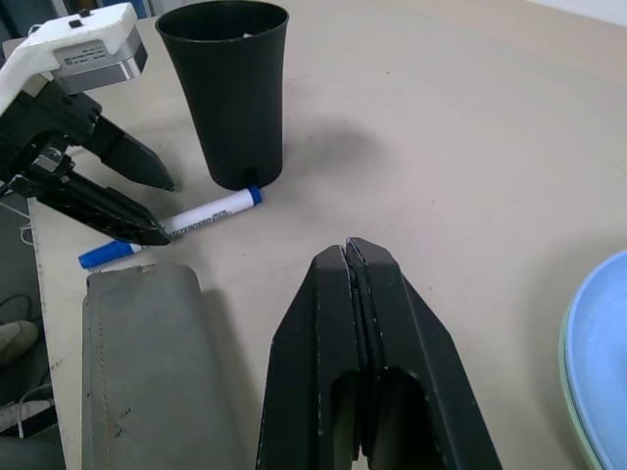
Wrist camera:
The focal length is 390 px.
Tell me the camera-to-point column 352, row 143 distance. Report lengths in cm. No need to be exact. About 34 cm.
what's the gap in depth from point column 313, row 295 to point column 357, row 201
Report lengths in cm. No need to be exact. About 21 cm.
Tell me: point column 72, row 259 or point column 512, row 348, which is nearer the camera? Point column 512, row 348.
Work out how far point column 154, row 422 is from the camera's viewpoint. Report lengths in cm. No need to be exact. About 15 cm.
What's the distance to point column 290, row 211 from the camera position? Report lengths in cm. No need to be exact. About 28 cm.
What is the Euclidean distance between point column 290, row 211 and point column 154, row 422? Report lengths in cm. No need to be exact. About 16 cm.
